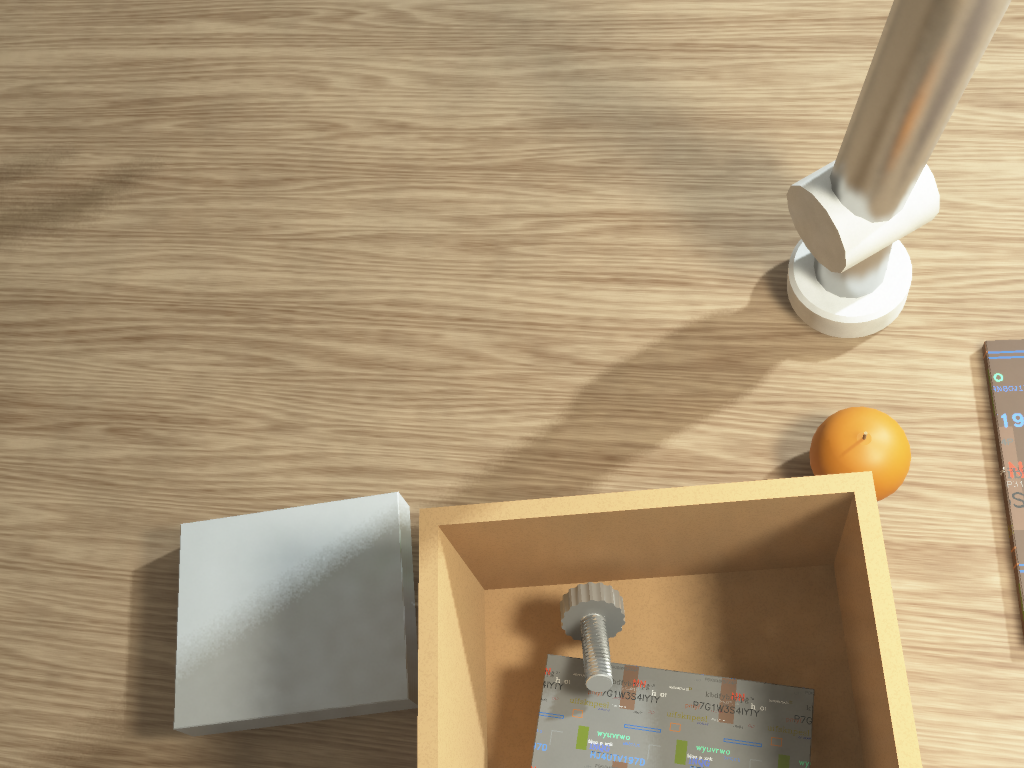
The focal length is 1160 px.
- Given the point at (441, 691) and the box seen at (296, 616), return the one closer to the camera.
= point at (441, 691)
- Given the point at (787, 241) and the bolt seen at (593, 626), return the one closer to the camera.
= bolt seen at (593, 626)
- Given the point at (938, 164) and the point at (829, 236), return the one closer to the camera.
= point at (829, 236)
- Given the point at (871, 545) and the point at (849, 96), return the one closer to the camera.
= point at (871, 545)
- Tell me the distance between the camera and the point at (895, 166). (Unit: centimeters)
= 76.3
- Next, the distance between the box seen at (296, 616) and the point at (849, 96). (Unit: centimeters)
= 67.9
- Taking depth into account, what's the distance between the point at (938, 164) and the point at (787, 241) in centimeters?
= 15.2
